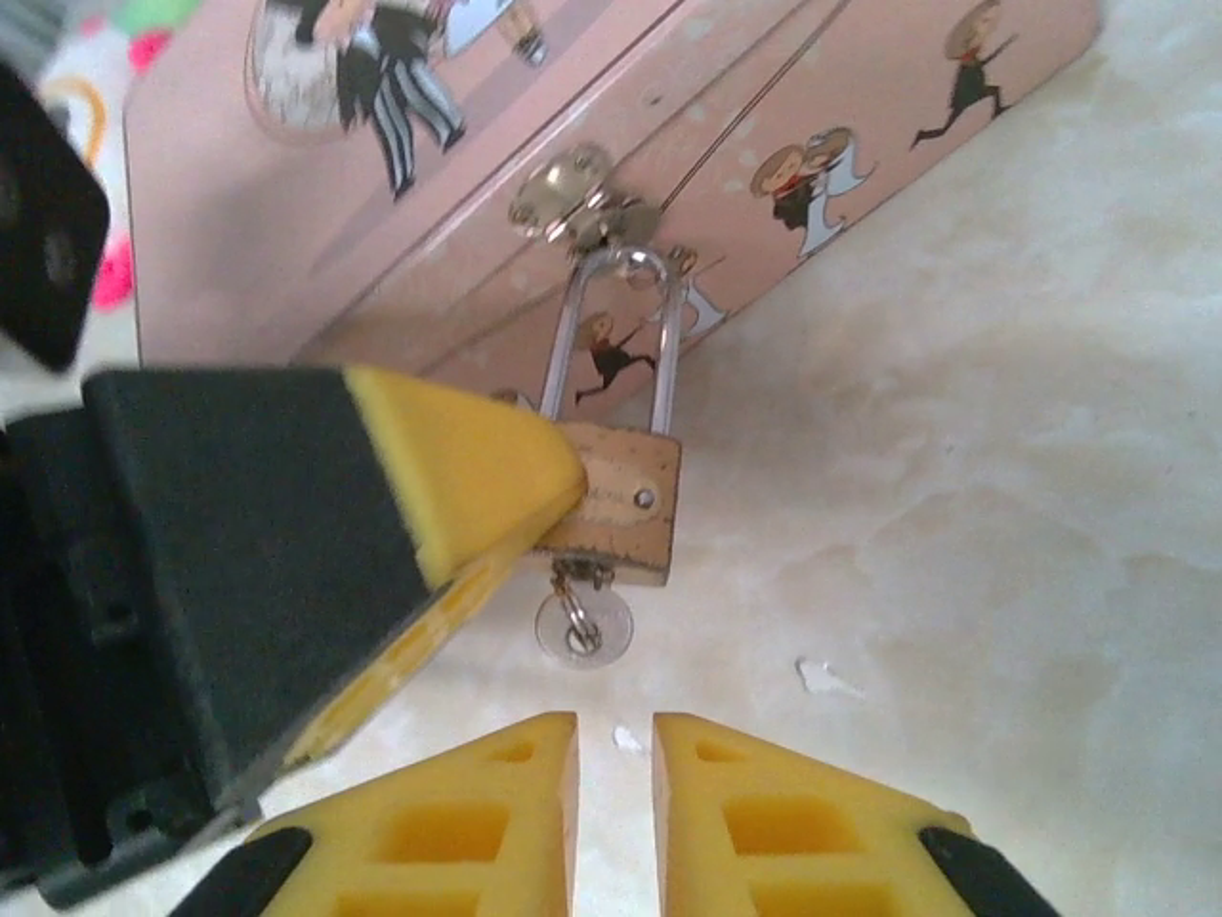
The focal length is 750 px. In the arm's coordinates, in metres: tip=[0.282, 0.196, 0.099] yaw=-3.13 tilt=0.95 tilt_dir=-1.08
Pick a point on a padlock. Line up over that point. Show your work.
Padlock: pixel (631, 501)
Where the gripper would land: (832, 746)
Gap right in the image ≈ -0.011 m
Gap up in the image ≈ 0.041 m
Image right, in the arm's axes = (cos(yaw), sin(yaw)) = (cos(-3.13), sin(-3.13)) = (-1.000, -0.012)
Image up, in the arm's axes = (-sin(yaw), cos(yaw)) = (0.012, -1.000)
Move = gap right * image right + gap up * image up = -0.011 * (-1.000, -0.012) + 0.041 * (0.012, -1.000) = (0.011, -0.041) m
Goal = tip + move = (0.282, 0.196) + (0.011, -0.041) = (0.293, 0.155) m
Length of the move = sqrt(0.011^2 + (-0.041)^2) = 0.042 m
Lined up to begin with (within 0.02 m)? 0.042 >= 0.02, so no
